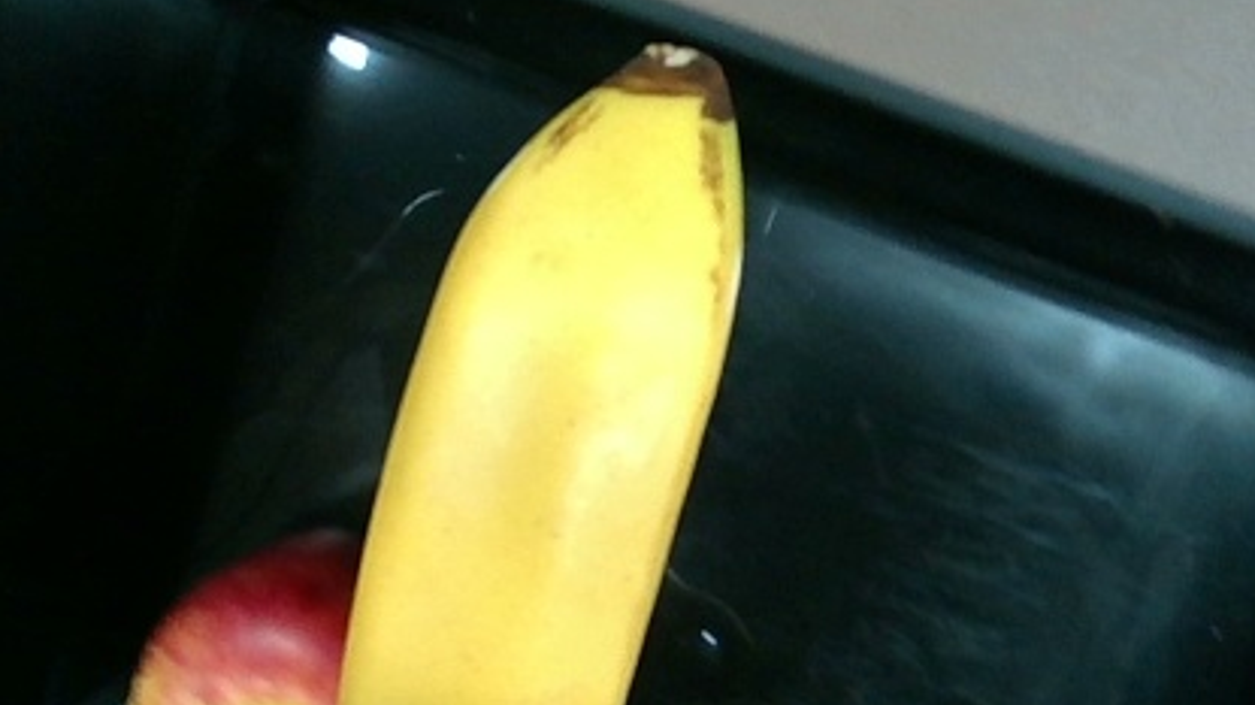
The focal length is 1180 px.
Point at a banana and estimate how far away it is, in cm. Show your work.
Location: (560, 391)
Edges: (363, 565), (645, 620)
Span in pixels = √((645 − 363)² + (620 − 565)²) = 287 px
Physical span ≈ 3.3 cm
Distance from the camera = focal length × physical span ÷ span in pixels = 1180 × 3.3 ÷ 287 = 13.6 cm
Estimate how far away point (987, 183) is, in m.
0.210
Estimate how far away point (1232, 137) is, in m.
0.247
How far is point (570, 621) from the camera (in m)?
0.131
